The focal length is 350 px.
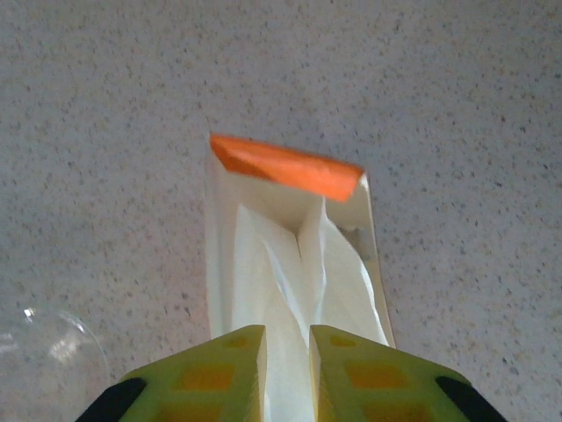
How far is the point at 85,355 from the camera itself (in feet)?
0.725

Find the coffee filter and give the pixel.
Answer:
[281,264]

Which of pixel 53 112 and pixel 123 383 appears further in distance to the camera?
pixel 53 112

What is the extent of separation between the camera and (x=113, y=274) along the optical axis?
233 mm

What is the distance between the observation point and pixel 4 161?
0.260 m

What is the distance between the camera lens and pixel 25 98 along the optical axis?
0.273m

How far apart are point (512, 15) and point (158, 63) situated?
28.0 centimetres

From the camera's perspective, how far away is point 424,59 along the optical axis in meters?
0.259

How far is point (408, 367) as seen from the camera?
0.066m

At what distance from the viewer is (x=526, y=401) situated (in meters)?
0.199

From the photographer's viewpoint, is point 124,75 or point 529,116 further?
point 124,75

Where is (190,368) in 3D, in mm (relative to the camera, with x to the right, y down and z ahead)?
(-19, 32, 70)

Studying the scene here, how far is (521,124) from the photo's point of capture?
0.793ft

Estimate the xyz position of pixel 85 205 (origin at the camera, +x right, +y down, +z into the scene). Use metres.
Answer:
(-0.142, -0.007, 0.247)

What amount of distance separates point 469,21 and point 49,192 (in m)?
0.345

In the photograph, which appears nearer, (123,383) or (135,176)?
(123,383)

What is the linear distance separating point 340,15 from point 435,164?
0.144 m

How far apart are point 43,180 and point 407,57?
0.290m
